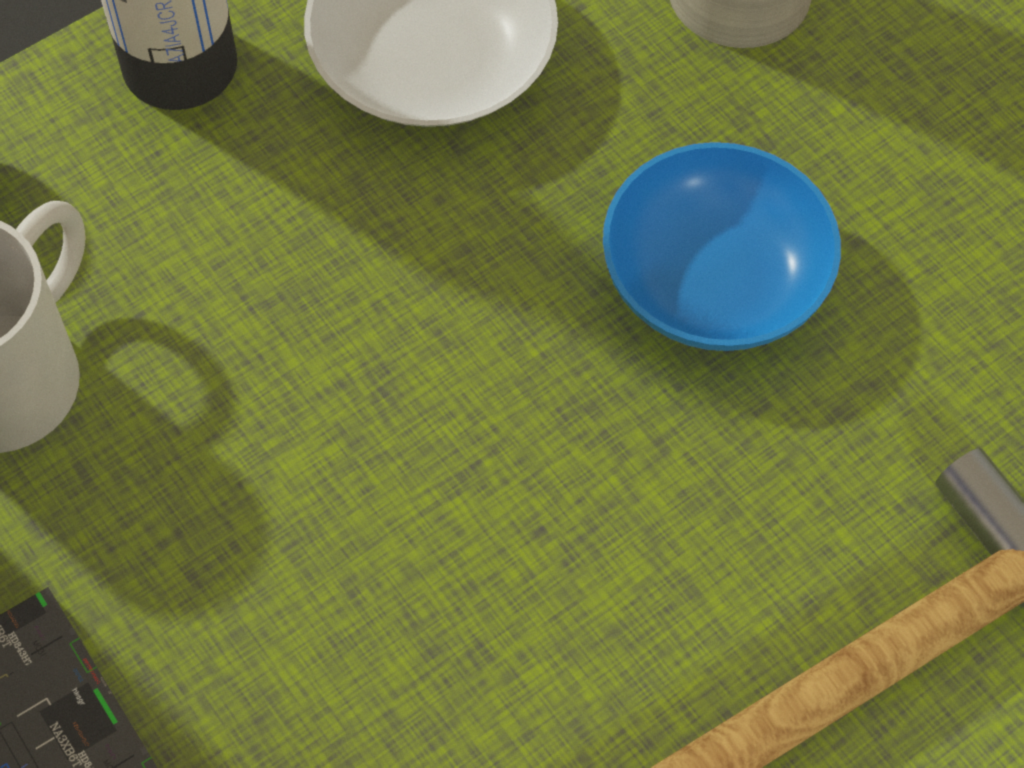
1. What's the z-distance of the spot at (353, 13) from the camera in mm? Just the number.
1044
2. Identify whichever of the bowl seen at (430, 54) and the mug seen at (41, 332) lies farther from the camera.
bowl
3. Estimate how far from the lens the spot at (1021, 544) is. Measure in mm. Just the number.
891
4. Let me know whether the spot at (1, 656) is farther from the camera than 400 mm. Write 1 for yes and 0 for no.
1
5. distance the bowl seen at (430, 54) and the spot at (908, 621)
Measure in mm. Just the number.
385
6. Estimate the real-world distance between the mug seen at (41, 332) and the spot at (455, 122). Measure in mm. Just the number.
233
7. Depth reading at the spot at (455, 122) in mm? Just the number.
990
